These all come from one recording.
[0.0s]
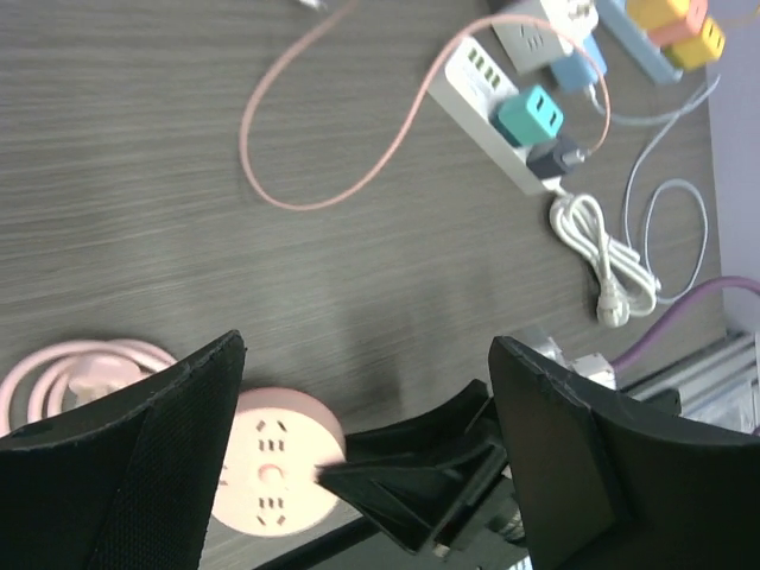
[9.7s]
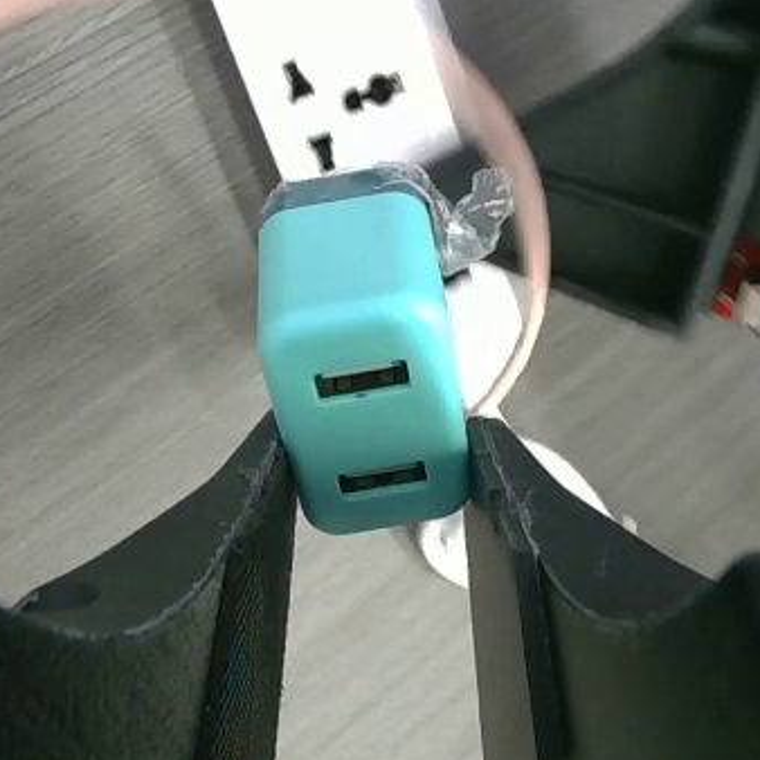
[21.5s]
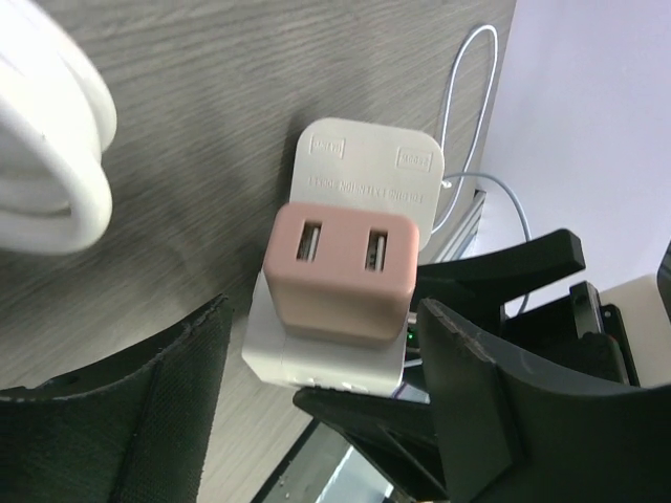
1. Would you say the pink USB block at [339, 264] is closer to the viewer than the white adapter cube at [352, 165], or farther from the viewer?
closer
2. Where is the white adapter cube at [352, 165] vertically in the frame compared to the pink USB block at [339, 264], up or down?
up
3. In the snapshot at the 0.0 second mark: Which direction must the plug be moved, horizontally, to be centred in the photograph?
left
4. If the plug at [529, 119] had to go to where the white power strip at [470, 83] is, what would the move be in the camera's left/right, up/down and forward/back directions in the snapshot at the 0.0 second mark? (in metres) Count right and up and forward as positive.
-0.043, 0.037, 0.018
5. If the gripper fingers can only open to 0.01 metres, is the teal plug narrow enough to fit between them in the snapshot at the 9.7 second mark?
No.
